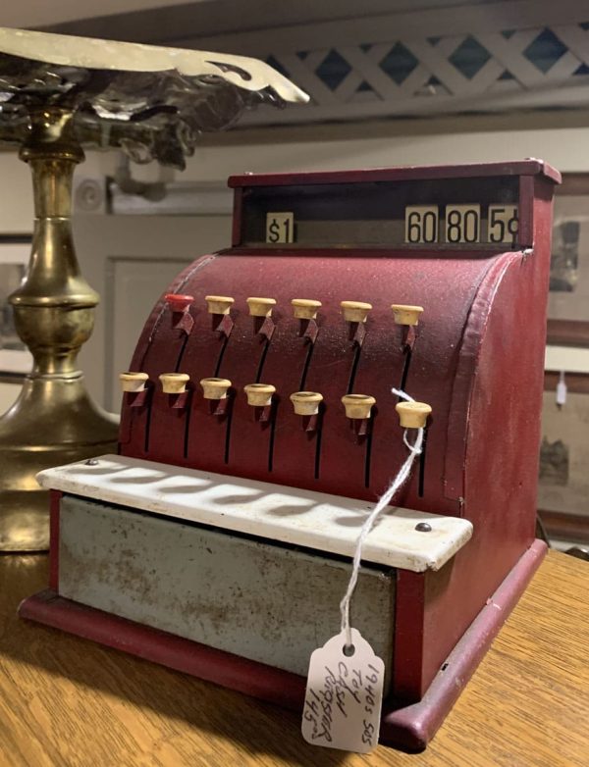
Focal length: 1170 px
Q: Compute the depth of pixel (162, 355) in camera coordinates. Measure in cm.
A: 55.9 cm, roughly.
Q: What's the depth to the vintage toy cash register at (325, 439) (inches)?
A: Maybe 20.1 in.
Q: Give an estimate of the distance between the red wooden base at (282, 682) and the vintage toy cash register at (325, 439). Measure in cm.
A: Roughly 10.6 cm.
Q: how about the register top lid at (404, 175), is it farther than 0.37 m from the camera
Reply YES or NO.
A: YES
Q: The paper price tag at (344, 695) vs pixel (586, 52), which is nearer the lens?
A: The closer one is the paper price tag at (344, 695).
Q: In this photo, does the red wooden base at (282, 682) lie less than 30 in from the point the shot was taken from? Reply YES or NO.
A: YES
